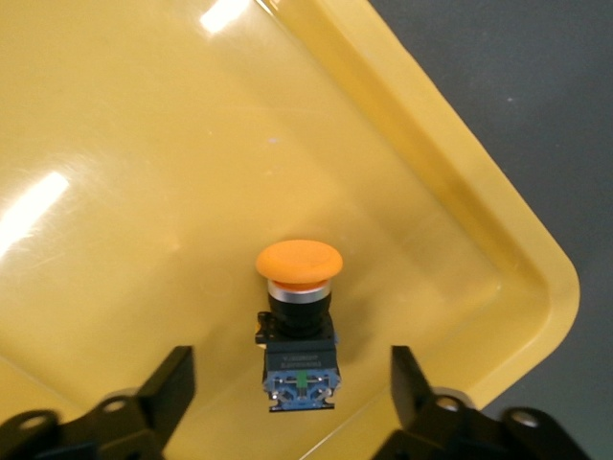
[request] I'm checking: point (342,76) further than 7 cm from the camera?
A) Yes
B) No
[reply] A
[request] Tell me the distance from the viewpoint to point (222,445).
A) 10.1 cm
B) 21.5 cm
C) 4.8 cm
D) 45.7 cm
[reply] B
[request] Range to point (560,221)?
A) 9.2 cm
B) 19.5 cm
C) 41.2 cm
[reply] B
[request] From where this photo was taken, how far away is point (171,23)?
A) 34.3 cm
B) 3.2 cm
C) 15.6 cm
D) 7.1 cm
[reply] C
